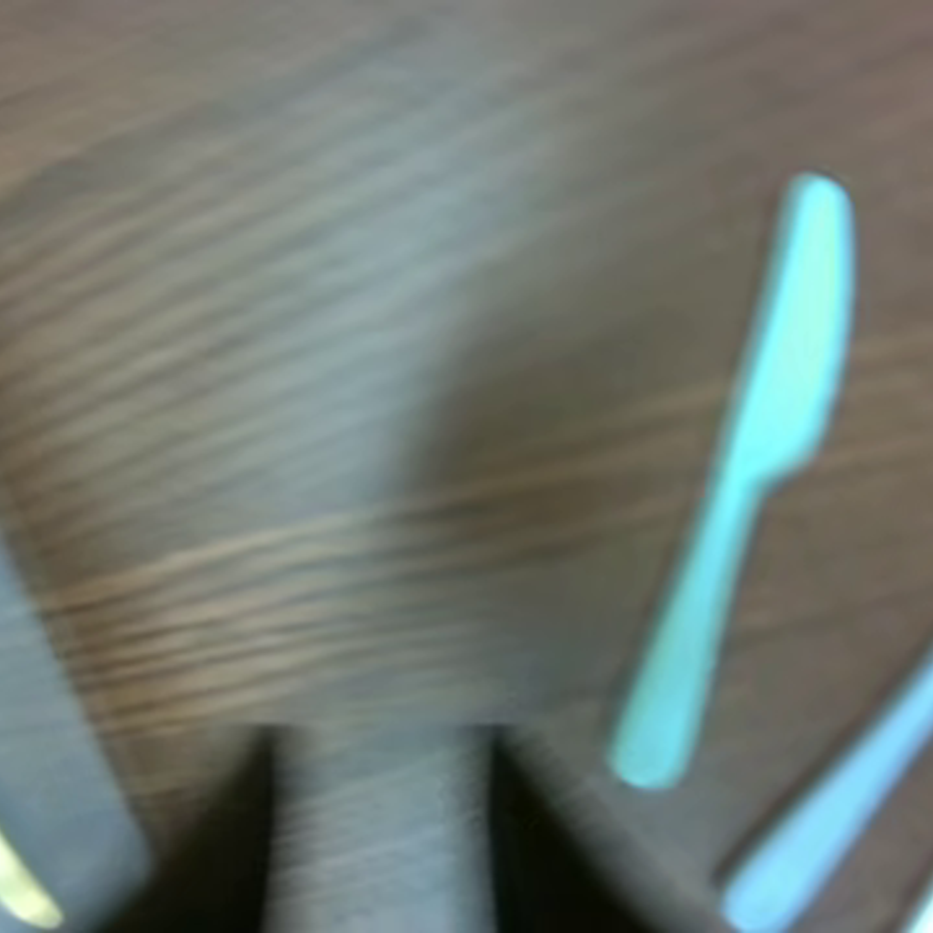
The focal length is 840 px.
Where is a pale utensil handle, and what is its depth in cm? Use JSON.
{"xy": [659, 726], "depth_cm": 24.9}
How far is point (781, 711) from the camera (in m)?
0.244
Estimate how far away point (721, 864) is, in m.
0.254
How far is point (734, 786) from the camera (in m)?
0.250
